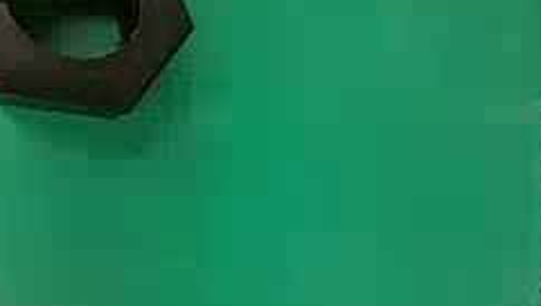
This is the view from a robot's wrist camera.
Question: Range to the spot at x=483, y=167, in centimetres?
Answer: Its depth is about 40cm.

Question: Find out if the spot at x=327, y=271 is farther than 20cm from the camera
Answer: Yep.

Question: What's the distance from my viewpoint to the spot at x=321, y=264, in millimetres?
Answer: 356mm or so.

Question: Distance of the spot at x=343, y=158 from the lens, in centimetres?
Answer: About 37cm from the camera.

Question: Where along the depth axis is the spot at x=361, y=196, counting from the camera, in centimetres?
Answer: Estimated at 37cm.

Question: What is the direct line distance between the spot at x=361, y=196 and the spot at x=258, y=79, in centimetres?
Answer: Roughly 12cm in a straight line.

